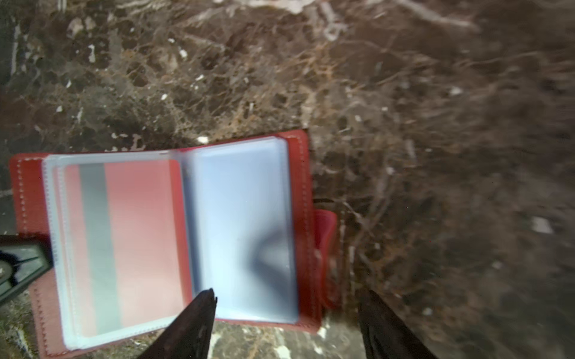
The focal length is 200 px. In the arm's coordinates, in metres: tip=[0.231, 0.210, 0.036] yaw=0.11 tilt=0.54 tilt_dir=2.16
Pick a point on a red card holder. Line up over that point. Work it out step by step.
Red card holder: at (314, 240)
Where the gripper would land: (291, 285)
Offset right in the picture: about 0.012 m
Offset up in the picture: about 0.023 m
Picture right, in the arm's axes = (cos(yaw), sin(yaw)) = (cos(0.11), sin(0.11)) = (0.994, 0.110)
Picture up, in the arm's axes = (-sin(yaw), cos(yaw)) = (-0.110, 0.994)
Move = offset right * picture right + offset up * picture up = 0.012 * (0.994, 0.110) + 0.023 * (-0.110, 0.994) = (0.009, 0.024) m
Target = tip + move = (0.231, 0.210) + (0.009, 0.024) = (0.240, 0.234) m
Distance to move = sqrt(0.009^2 + 0.024^2) = 0.026 m
Lined up to begin with (within 0.02 m)? 0.026 >= 0.02, so no
